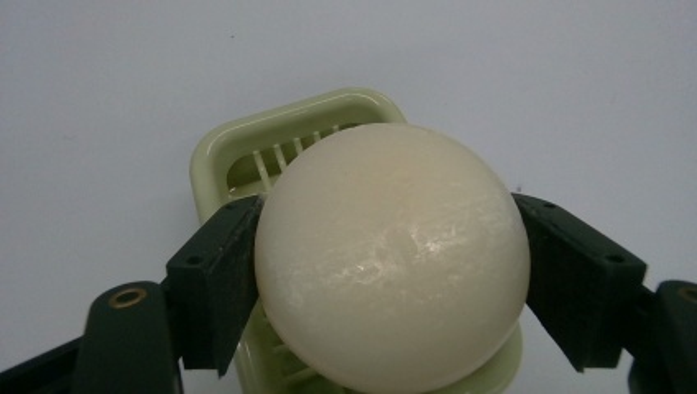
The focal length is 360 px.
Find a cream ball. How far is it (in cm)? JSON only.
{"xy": [393, 255], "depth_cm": 7.1}
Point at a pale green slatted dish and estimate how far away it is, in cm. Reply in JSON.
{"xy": [245, 151], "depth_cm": 14.5}
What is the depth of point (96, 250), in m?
0.15
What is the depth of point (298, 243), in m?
0.07
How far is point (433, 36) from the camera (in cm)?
20.7
